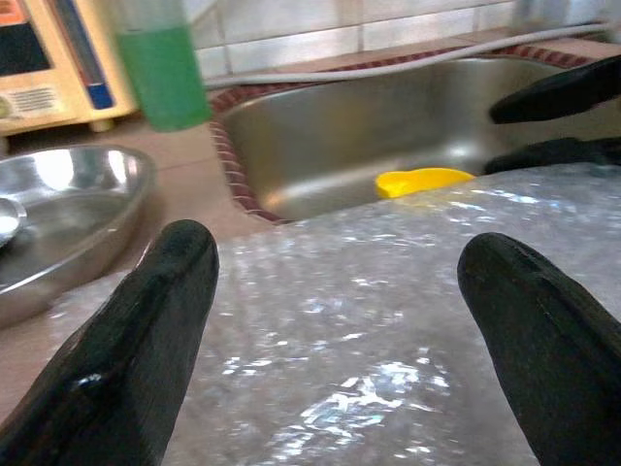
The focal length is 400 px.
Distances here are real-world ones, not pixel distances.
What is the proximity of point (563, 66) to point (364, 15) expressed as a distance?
263mm

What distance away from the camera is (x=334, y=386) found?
118mm

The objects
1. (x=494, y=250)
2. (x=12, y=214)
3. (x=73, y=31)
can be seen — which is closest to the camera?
(x=494, y=250)

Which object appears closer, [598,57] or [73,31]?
[73,31]

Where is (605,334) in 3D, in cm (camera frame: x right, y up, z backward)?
(4.7, -1.6, -6.2)

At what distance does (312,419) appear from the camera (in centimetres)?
11.0

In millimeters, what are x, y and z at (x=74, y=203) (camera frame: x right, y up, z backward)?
(-153, 20, -248)

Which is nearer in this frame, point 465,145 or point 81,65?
point 81,65

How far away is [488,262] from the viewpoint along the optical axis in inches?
3.58

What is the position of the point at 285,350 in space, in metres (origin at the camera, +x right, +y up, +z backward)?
(-0.009, -0.039, -0.129)

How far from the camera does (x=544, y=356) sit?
0.230 ft

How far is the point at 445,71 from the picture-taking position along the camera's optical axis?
520mm

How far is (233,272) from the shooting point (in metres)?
0.163

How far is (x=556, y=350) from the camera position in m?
0.067

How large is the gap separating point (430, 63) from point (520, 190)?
1.241 ft

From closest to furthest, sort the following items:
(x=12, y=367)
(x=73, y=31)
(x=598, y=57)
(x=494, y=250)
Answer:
(x=494, y=250) → (x=12, y=367) → (x=73, y=31) → (x=598, y=57)

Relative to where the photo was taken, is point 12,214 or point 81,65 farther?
point 81,65

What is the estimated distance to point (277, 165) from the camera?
49.5cm

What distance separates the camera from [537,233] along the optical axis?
16.3 centimetres

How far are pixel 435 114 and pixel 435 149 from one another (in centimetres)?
5.1

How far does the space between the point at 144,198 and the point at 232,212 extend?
0.169 feet

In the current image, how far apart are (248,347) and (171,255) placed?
2.39 inches

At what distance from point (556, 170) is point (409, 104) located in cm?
36.1
